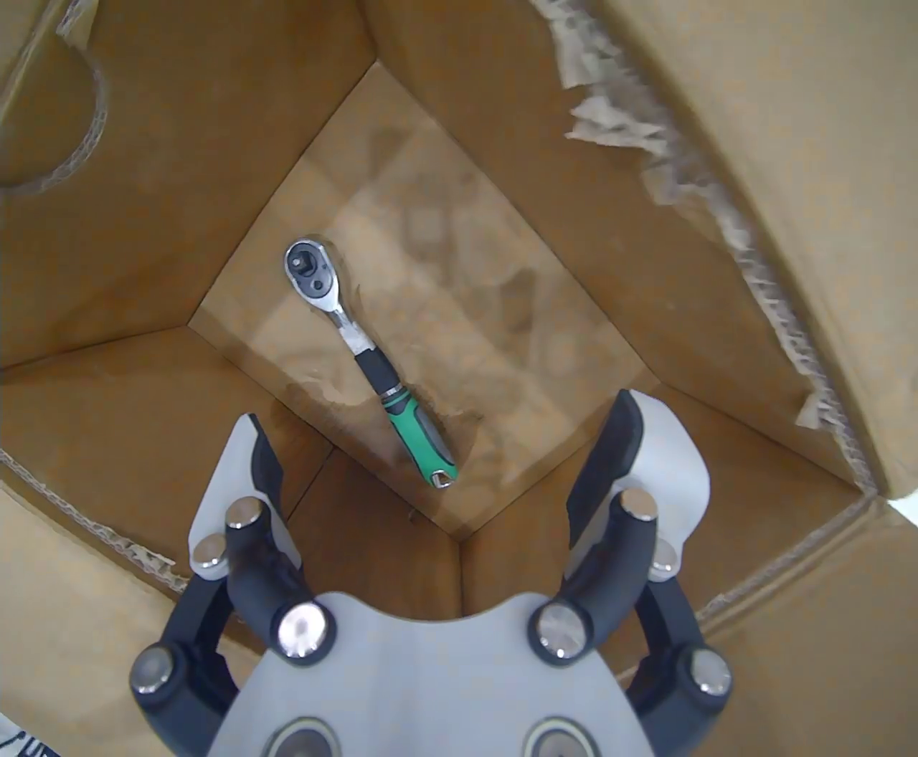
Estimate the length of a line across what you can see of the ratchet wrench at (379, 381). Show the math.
Real span: about 20.1 cm
Edges: (294, 242), (446, 488)
Span in pixels = sqrt((446 - 294)^2 + (488 - 242)^2) = 289 px
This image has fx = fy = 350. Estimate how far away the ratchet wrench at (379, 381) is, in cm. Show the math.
Distance from the camera = focal length * real span / span in pixels = 350 * 20.1 / 289 = 24.3 cm
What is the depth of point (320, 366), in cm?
25.6
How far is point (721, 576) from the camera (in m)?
0.152
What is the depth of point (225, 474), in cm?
9.4
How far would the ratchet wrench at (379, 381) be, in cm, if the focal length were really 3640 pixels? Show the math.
Distance from the camera = focal length * real span / span in pixels = 3640 * 20.1 / 289 = 253.2 cm
